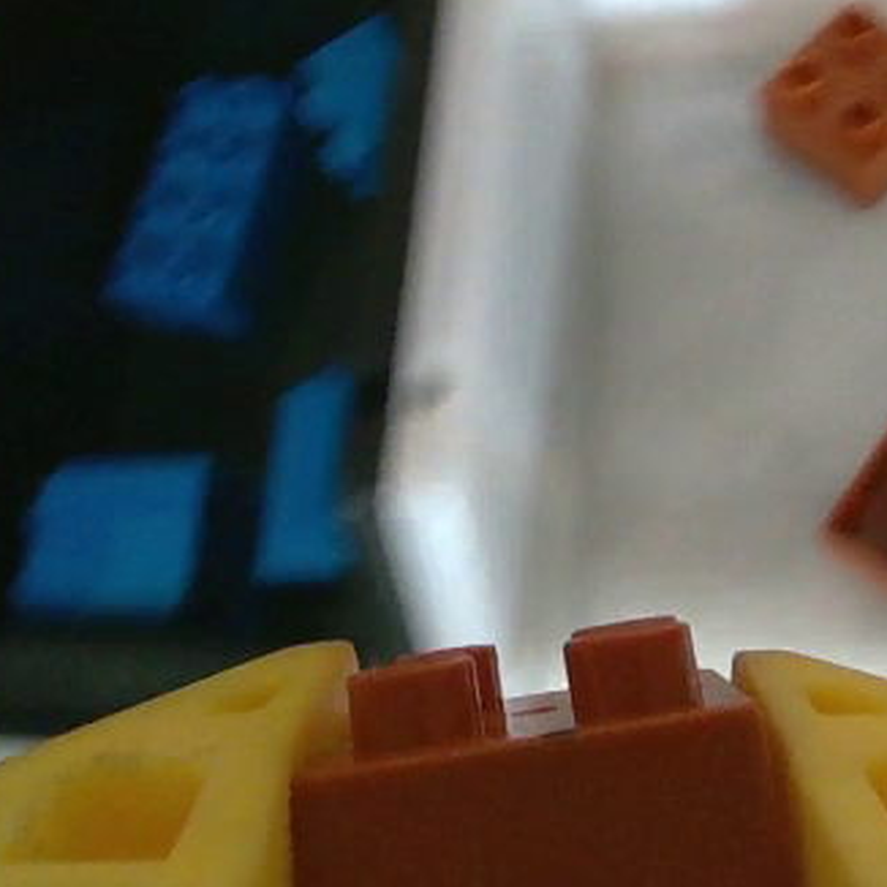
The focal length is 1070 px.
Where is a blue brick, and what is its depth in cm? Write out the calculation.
Pixel: (112, 523)
Endpoints: (111, 461), (111, 613)
Apparent size = 613 - 461 = 152 px
Physical size ≈ 3.2 cm
Depth = focal length · physical size / apparent size = 1070 · 3.2 / 152 = 22.5 cm
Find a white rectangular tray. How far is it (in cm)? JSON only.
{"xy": [665, 341], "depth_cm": 23.6}
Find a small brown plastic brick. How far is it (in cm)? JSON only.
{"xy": [863, 102], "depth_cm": 22.3}
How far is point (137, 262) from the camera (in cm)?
26.0
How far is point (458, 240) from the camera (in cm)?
17.1
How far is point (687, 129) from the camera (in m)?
0.256
